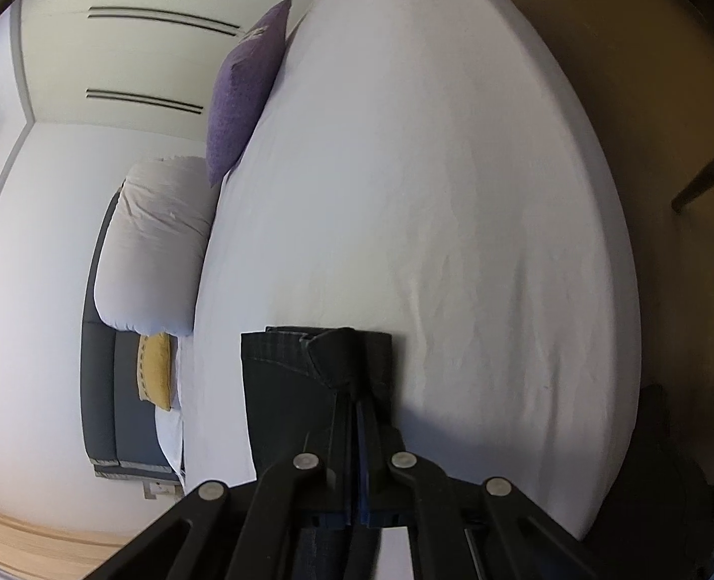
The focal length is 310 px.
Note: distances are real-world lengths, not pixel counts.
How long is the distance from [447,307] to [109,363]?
2.074 m

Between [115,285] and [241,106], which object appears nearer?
[241,106]

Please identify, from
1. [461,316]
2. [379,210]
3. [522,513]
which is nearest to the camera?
[522,513]

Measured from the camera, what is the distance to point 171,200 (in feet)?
2.718

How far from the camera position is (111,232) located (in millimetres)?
790

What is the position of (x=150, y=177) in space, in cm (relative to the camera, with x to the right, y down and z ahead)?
(-69.5, -40.3, 82.9)

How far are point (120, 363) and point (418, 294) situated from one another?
203.2 centimetres

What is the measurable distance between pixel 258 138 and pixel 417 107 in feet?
1.481

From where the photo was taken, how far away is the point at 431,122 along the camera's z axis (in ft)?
0.520

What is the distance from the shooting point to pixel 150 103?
1551 millimetres

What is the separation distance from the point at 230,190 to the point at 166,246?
1.018 ft

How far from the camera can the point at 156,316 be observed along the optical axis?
0.781m

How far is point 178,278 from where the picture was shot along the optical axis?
32.30 inches

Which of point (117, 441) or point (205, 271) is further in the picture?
point (117, 441)

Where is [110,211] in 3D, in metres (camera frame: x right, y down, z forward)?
(-1.706, -0.599, 1.598)

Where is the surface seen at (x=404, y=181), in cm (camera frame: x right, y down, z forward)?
(2.7, -6.2, 16.8)

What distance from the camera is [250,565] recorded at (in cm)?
3.9

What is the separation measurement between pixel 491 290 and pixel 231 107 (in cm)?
62.2

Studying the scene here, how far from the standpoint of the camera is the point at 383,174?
0.184 metres

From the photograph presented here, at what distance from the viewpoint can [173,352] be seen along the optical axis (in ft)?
4.167

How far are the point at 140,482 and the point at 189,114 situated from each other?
2.673 metres

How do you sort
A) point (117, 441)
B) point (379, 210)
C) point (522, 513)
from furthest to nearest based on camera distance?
point (117, 441) > point (379, 210) > point (522, 513)
